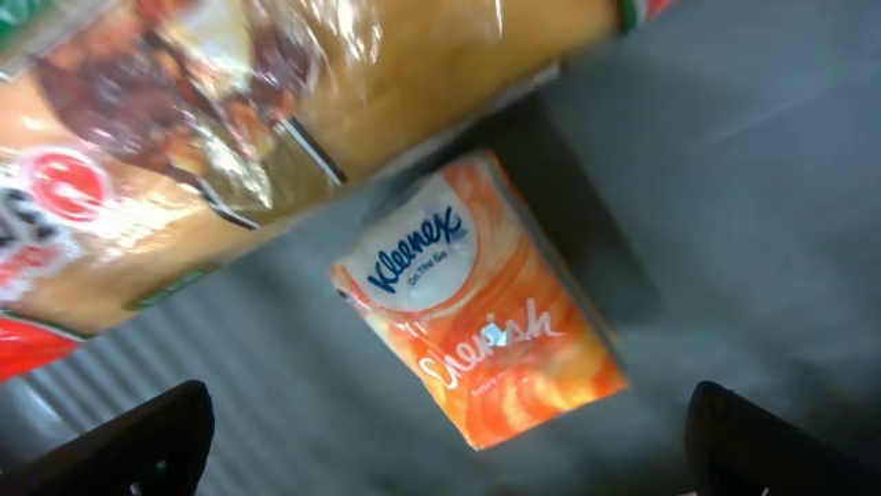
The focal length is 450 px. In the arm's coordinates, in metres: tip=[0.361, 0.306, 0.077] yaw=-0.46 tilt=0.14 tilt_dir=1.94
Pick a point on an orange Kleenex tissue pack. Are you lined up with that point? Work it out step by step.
Orange Kleenex tissue pack: pixel (475, 324)
Where the gripper would land: (450, 336)
Offset right in the image ≈ 0.007 m
Offset up in the image ≈ 0.004 m
Image right, in the arm's axes = (cos(yaw), sin(yaw)) = (cos(-0.46), sin(-0.46)) = (0.896, -0.444)
Image up, in the arm's axes = (-sin(yaw), cos(yaw)) = (0.444, 0.896)
Move = offset right * image right + offset up * image up = 0.007 * (0.896, -0.444) + 0.004 * (0.444, 0.896) = (0.008, 0.000) m
Target = tip + move = (0.361, 0.306) + (0.008, 0.000) = (0.369, 0.306) m
Distance to move = sqrt(0.008^2 + 0.000^2) = 0.008 m
Lined up (within 0.02 m)? 0.008 < 0.02, so yes
